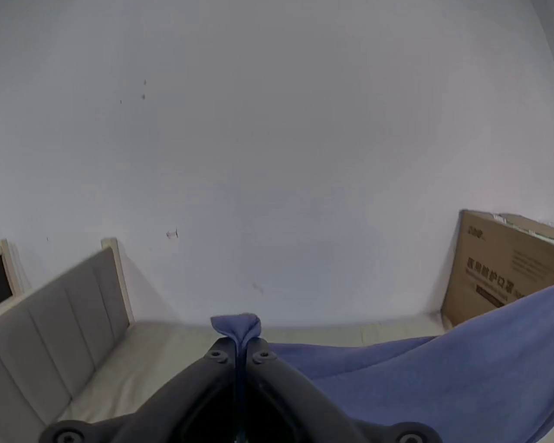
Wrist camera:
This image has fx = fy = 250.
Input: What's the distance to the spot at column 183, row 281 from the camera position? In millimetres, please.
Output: about 956 mm
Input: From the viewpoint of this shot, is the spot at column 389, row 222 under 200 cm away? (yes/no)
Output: yes
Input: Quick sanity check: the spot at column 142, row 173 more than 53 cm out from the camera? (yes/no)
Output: yes
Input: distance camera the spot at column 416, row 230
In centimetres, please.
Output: about 93.2 cm
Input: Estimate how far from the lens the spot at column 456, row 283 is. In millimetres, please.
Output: about 964 mm
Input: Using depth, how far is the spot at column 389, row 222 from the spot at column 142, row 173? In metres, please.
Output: about 0.984 m
